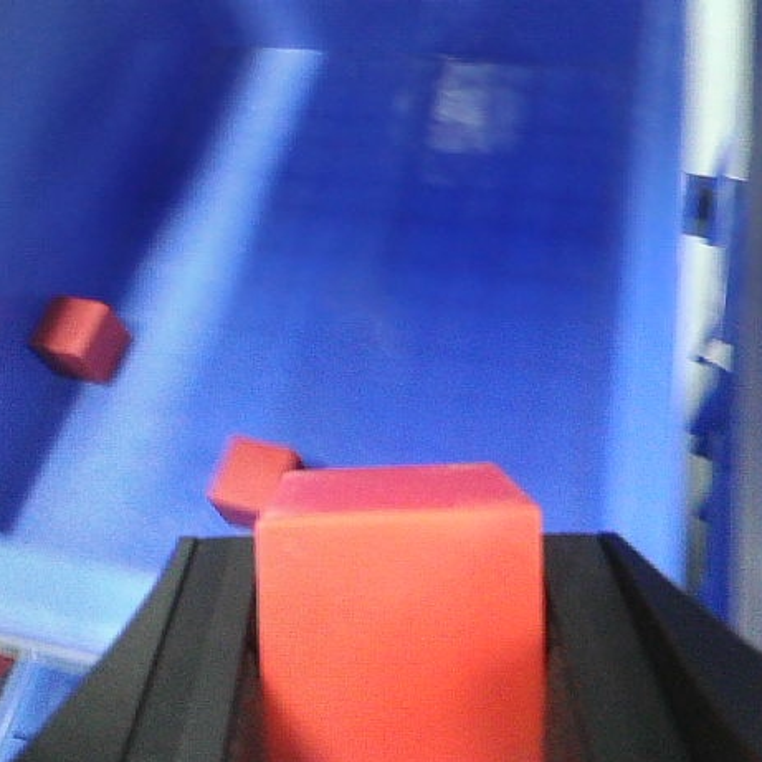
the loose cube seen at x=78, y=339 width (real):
4.7cm.
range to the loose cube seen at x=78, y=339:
44.7cm.
